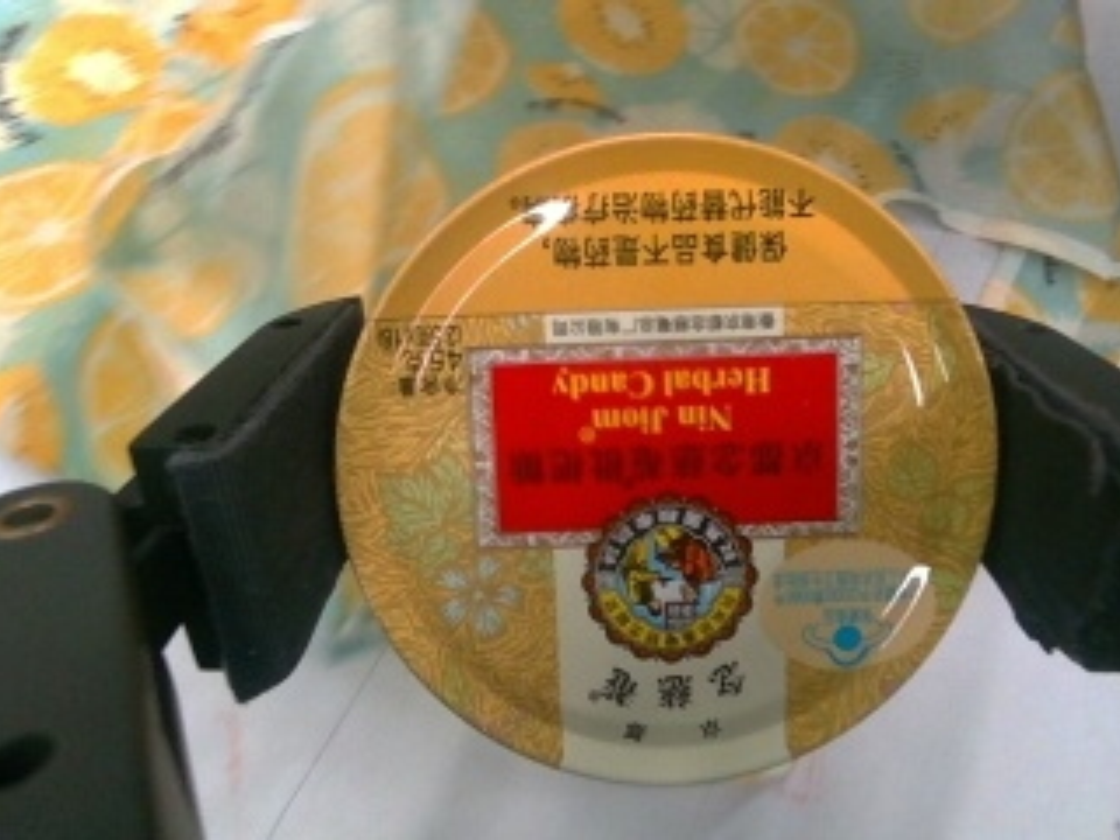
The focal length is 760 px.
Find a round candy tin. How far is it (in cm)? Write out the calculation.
Position in the image: (666, 432)
Edges: (337, 458), (995, 458)
Size in the image = 995 - 337 = 658 px
Real size ≈ 6.4 cm
Depth = focal length * real size / size in the image = 760 * 6.4 / 658 = 7.4 cm
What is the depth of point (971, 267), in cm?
26.1
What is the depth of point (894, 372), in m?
0.073
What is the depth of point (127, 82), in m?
0.243
